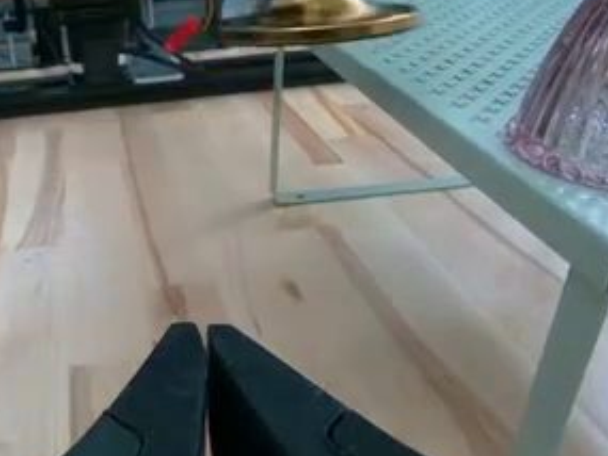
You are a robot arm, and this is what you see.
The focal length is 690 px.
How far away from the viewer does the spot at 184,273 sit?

It's roughly 16.3 inches from the lens.

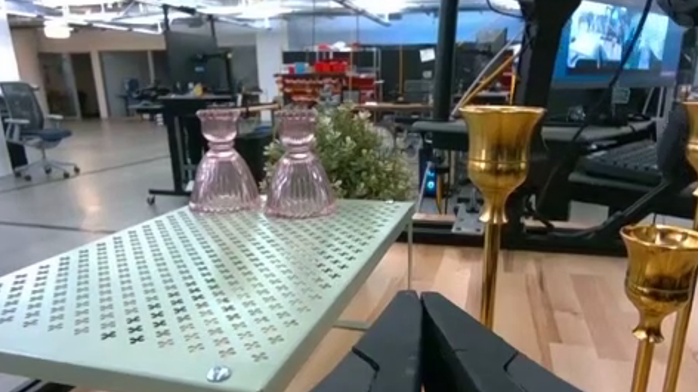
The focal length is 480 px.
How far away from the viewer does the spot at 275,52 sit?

It's roughly 181.5 inches from the lens.

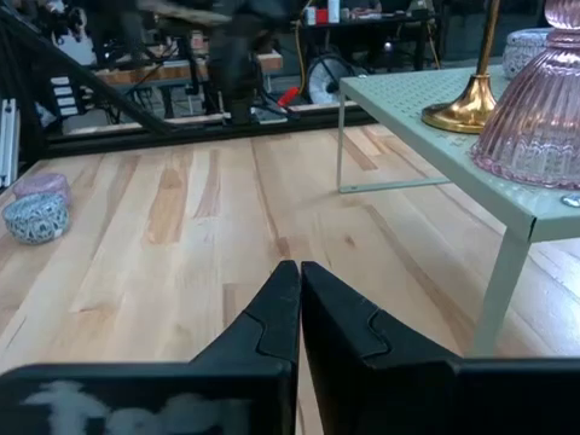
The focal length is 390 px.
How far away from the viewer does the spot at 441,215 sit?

It's roughly 17.2 inches from the lens.

